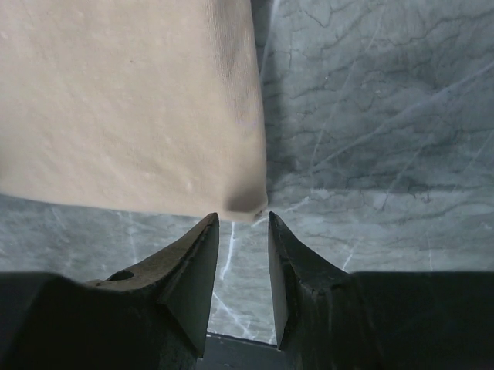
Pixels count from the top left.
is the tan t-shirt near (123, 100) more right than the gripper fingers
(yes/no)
no
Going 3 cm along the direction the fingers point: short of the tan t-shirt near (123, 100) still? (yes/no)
yes
